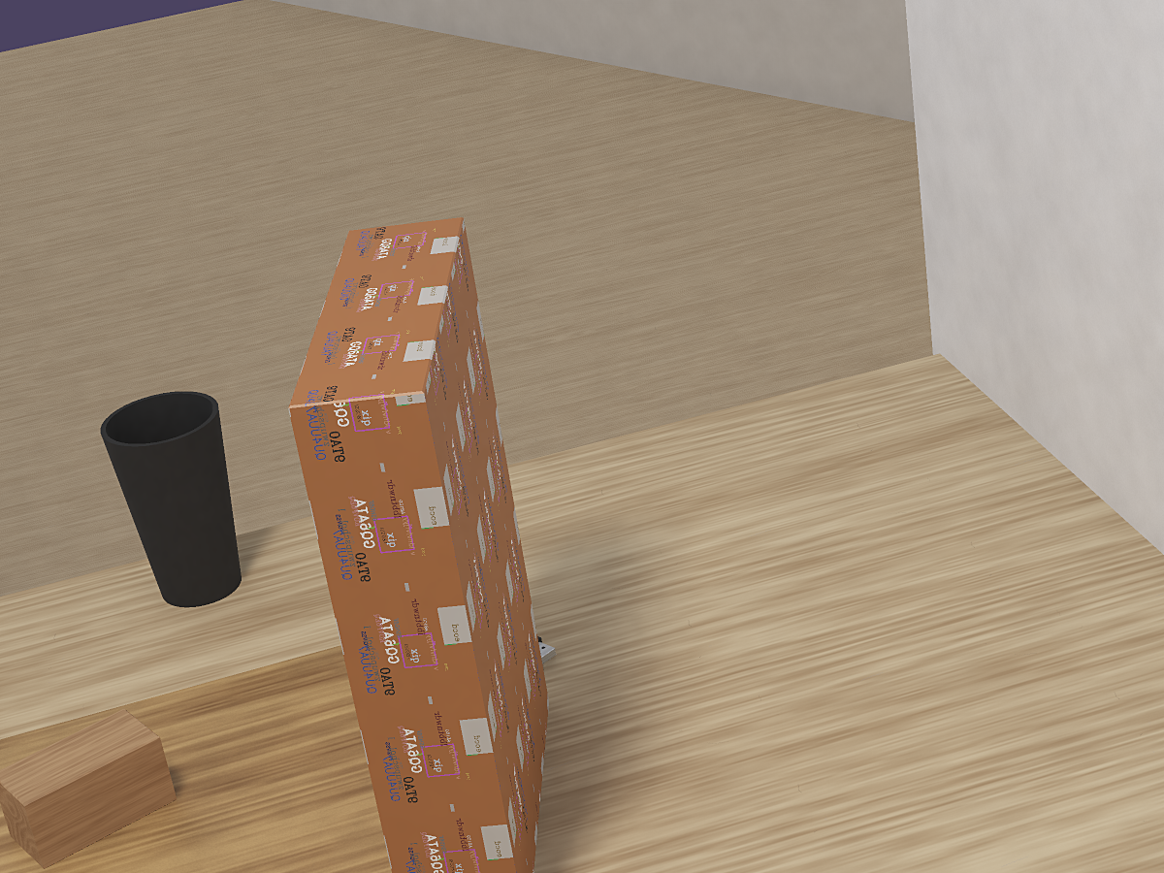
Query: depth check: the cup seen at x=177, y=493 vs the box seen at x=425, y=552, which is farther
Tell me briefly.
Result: That would be the cup.
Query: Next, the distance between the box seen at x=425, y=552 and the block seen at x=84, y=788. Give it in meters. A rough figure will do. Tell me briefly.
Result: They're about 0.3 metres apart.
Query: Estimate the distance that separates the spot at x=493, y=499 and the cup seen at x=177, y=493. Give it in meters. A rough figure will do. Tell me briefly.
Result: It's about 0.3 metres.
